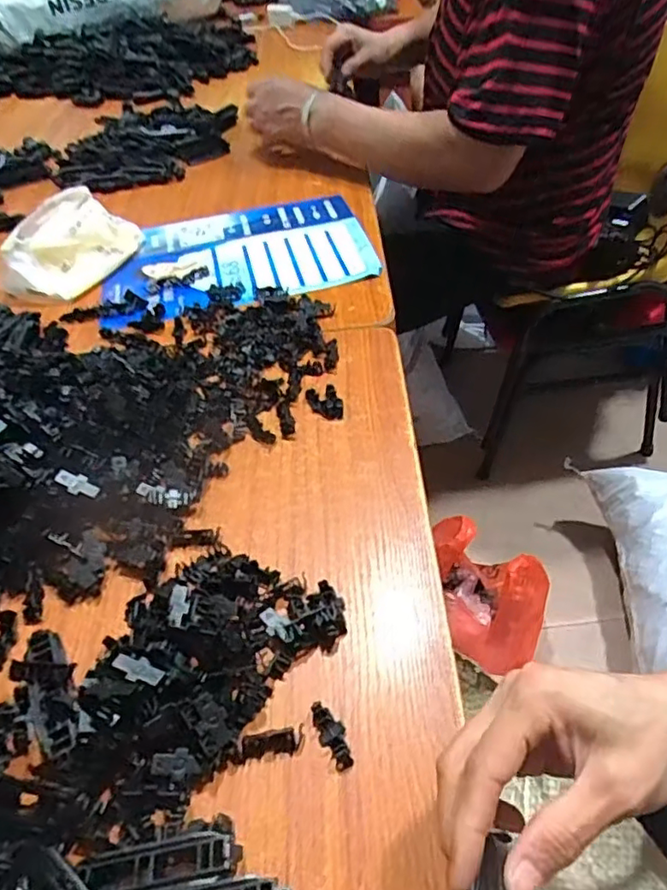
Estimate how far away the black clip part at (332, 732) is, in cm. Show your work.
Endpoints: (317, 701), (344, 771)
Physical size ≈ 3.9 cm
Size in pixels = sqrt((344 - 317)^2 + (771 - 701)^2) = 75 px
Focal length ≈ 600 px
Depth = focal length * physical size / size in pixels = 600 * 3.9 / 75 = 31.2 cm
